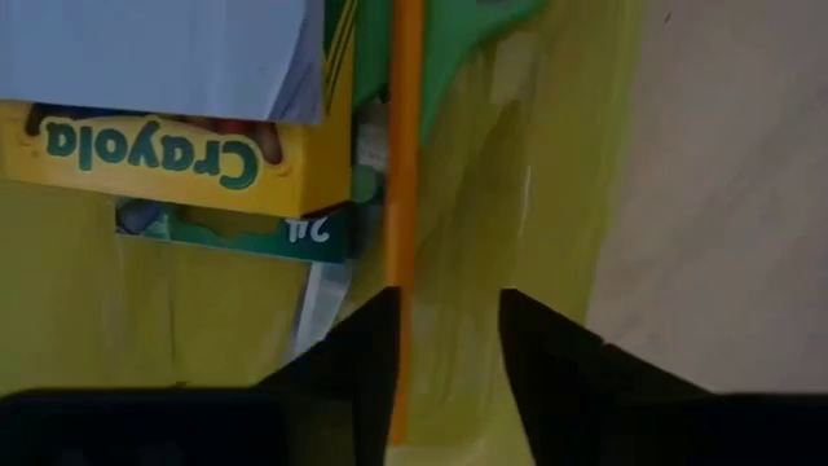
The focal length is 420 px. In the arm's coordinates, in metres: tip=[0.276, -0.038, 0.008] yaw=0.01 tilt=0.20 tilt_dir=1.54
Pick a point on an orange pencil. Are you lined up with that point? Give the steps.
Orange pencil: pixel (404, 194)
Where the gripper would land: (448, 287)
Error right in the picture ≈ -0.013 m
Error up in the picture ≈ 0.030 m
Picture right, in the arm's axes = (cos(yaw), sin(yaw)) = (cos(0.01), sin(0.01)) = (1.000, 0.010)
Picture up, in the arm's axes = (-sin(yaw), cos(yaw)) = (-0.010, 1.000)
Move = error right * picture right + error up * picture up = -0.013 * (1.000, 0.010) + 0.030 * (-0.010, 1.000) = (-0.013, 0.030) m
Goal = tip + move = (0.276, -0.038) + (-0.013, 0.030) = (0.263, -0.008) m
Distance to move = sqrt((-0.013)^2 + 0.030^2) = 0.033 m
Lined up (within 0.02 m)? 0.033 >= 0.02, so no
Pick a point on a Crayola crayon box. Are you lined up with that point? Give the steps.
Crayola crayon box: pixel (170, 154)
Where the gripper would land: (448, 287)
Error right in the picture ≈ -0.064 m
Error up in the picture ≈ 0.040 m
Picture right, in the arm's axes = (cos(yaw), sin(yaw)) = (cos(0.01), sin(0.01)) = (1.000, 0.010)
Picture up, in the arm's axes = (-sin(yaw), cos(yaw)) = (-0.010, 1.000)
Move = error right * picture right + error up * picture up = -0.064 * (1.000, 0.010) + 0.040 * (-0.010, 1.000) = (-0.064, 0.039) m
Goal = tip + move = (0.276, -0.038) + (-0.064, 0.039) = (0.212, 0.001) m
Distance to move = sqrt((-0.064)^2 + 0.039^2) = 0.075 m
Lined up (within 0.02 m)? 0.075 >= 0.02, so no
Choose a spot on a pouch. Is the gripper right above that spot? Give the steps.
Pouch: pixel (453, 369)
Where the gripper would land: (448, 287)
Error right in the picture ≈ 0.003 m
Error up in the picture ≈ -0.029 m
Picture right, in the arm's axes = (cos(yaw), sin(yaw)) = (cos(0.01), sin(0.01)) = (1.000, 0.010)
Picture up, in the arm's axes = (-sin(yaw), cos(yaw)) = (-0.010, 1.000)
Move = error right * picture right + error up * picture up = 0.003 * (1.000, 0.010) + (-0.029) * (-0.010, 1.000) = (0.003, -0.029) m
Goal = tip + move = (0.276, -0.038) + (0.003, -0.029) = (0.279, -0.067) m
Distance to move = sqrt(0.003^2 + (-0.029)^2) = 0.029 m
Lined up (within 0.02 m)? 0.029 >= 0.02, so no
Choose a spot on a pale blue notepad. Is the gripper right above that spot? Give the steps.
Pale blue notepad: pixel (154, 52)
Where the gripper would land: (448, 287)
Error right in the picture ≈ -0.061 m
Error up in the picture ≈ 0.060 m
Picture right, in the arm's axes = (cos(yaw), sin(yaw)) = (cos(0.01), sin(0.01)) = (1.000, 0.010)
Picture up, in the arm's axes = (-sin(yaw), cos(yaw)) = (-0.010, 1.000)
Move = error right * picture right + error up * picture up = -0.061 * (1.000, 0.010) + 0.060 * (-0.010, 1.000) = (-0.062, 0.059) m
Goal = tip + move = (0.276, -0.038) + (-0.062, 0.059) = (0.214, 0.021) m
Distance to move = sqrt((-0.062)^2 + 0.059^2) = 0.086 m
Lined up (within 0.02 m)? 0.086 >= 0.02, so no
